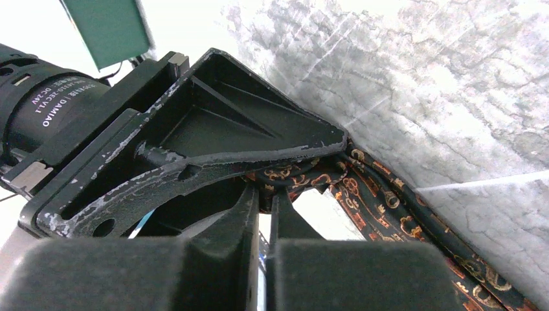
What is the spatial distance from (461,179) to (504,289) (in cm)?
4.5

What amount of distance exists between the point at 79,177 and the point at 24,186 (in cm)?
1.4

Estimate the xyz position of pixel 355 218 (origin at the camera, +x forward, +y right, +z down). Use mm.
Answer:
(163, 44, 38)

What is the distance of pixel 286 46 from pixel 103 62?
1.209 feet

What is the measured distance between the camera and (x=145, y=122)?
4.14 inches

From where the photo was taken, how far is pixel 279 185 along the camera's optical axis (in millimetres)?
139

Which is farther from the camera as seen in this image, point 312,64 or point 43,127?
point 312,64

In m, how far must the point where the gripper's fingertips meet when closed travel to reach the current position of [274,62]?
0.080

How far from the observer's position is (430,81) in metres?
0.098

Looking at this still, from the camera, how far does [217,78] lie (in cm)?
14.4

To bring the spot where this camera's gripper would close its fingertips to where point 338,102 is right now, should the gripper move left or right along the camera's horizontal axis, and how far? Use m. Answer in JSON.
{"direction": "right", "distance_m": 0.036}

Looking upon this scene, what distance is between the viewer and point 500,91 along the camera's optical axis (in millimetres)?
82

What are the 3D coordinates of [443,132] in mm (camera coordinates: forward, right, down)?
(103, 60, -8)

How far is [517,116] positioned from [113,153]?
0.128 meters

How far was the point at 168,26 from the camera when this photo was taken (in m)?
0.322

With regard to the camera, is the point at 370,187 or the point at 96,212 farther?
the point at 370,187

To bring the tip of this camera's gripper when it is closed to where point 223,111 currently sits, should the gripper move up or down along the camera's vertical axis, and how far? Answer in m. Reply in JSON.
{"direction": "up", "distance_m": 0.039}

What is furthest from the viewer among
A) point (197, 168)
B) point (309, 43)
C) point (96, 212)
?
point (309, 43)

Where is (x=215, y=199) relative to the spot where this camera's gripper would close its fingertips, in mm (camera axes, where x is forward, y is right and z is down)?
(5, -29, 6)

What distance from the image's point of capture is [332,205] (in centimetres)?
19.2

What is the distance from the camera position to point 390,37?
10.4cm

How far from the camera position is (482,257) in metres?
0.112

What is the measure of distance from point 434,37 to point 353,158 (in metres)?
0.068

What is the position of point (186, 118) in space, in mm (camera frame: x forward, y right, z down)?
(129, -43, -17)

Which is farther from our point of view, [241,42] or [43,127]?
[241,42]

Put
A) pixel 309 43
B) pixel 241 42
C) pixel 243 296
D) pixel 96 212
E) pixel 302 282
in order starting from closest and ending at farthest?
pixel 302 282, pixel 243 296, pixel 96 212, pixel 309 43, pixel 241 42

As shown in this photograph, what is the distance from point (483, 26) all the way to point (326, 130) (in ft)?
0.248
